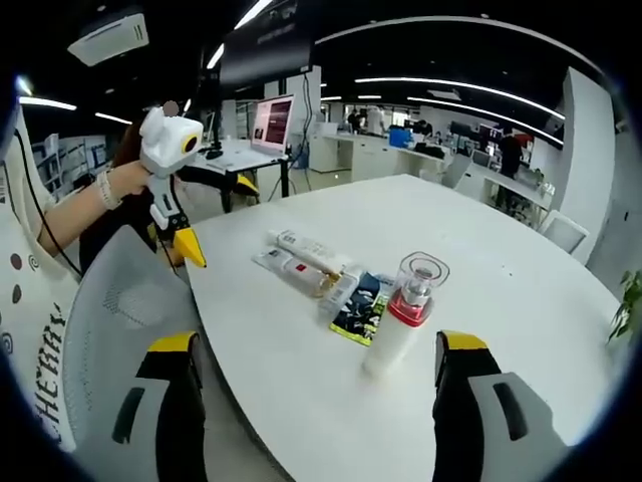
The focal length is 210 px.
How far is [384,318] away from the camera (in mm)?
178

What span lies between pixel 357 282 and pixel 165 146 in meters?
0.34

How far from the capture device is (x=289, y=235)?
45.3 cm

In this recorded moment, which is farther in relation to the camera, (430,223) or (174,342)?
(430,223)

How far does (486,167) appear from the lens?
2721mm

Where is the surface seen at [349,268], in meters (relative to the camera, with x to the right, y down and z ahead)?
(0.062, 0.051, 0.404)

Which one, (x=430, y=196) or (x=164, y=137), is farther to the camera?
(x=430, y=196)

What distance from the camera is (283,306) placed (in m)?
0.32

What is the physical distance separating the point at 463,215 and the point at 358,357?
2.261 ft

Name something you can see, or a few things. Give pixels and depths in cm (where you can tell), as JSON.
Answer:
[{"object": "white bottle", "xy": [399, 321], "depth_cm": 16.3}, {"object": "white oval table", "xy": [502, 301]}, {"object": "green-and-black packet", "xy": [356, 309], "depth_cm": 31.4}]

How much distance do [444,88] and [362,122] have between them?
2418mm

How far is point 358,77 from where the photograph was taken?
157.15 inches

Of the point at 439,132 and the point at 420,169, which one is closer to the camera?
the point at 420,169

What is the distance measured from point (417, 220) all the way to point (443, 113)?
5573 millimetres

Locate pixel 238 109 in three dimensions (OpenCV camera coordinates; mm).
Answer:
(-1957, -3257, 4268)

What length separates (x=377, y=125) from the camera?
406.3 cm

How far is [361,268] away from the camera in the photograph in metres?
0.40

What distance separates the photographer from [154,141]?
17.0cm
